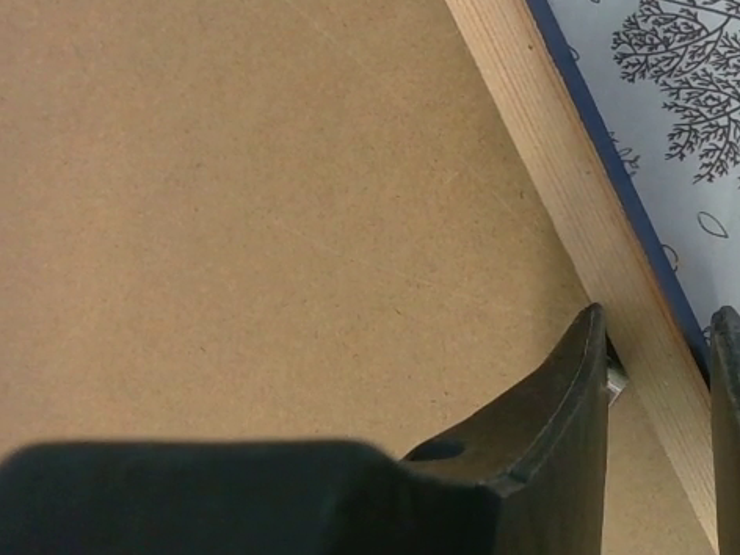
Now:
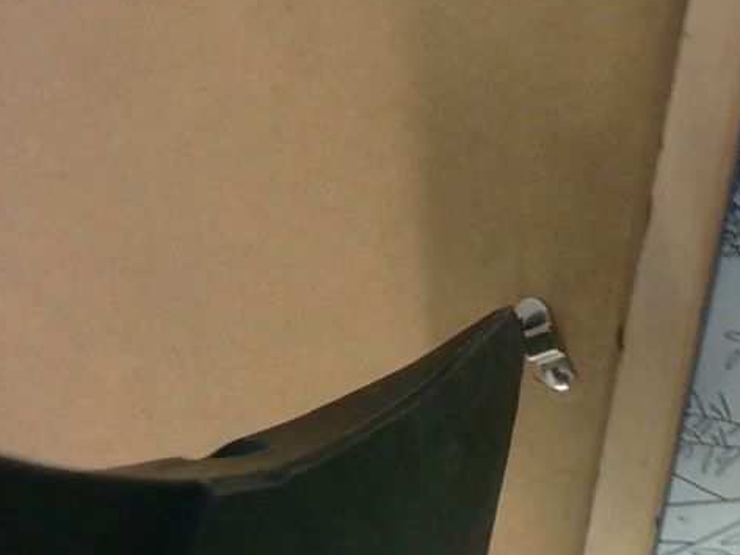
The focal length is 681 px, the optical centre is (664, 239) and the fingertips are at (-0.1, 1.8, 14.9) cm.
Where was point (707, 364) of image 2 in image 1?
[737, 294]
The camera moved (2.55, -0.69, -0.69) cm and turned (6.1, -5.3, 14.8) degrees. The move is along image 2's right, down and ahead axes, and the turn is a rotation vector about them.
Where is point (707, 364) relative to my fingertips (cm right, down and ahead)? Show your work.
Match in image 1: (737, 294)
Lens distortion: small
With the camera's turn undone = (737, 294) rotated by (-6.1, 5.3, -14.8) degrees = (824, 339)
Disparity in x = 824 - 707 = 117 px
Pixels from centre = 824 - 664 = 160 px
Depth = (focal length * move right - pixels from centre * move ahead) / disparity = (681 * 2.55 - 160 * (-0.69)) / 117 = (1736.55 - (-110.4)) / 117 = 1846.95 / 117 = 15.8 cm
Right of the camera = (x - centre x) * depth / focal length = (707 - 664) * 15.8 / 681 = 1.0 cm
Down from the camera = (y - centre y) * depth / focal length = (364 - 239) * 15.8 / 681 = 2.9 cm
Offset = (right, down, depth) - fingertips = (1.0, 2.9, 15.8) - (-0.1, 1.8, 14.9) = (1.1, 1.1, 0.9) cm
Is that point where the fingertips would close? maybe
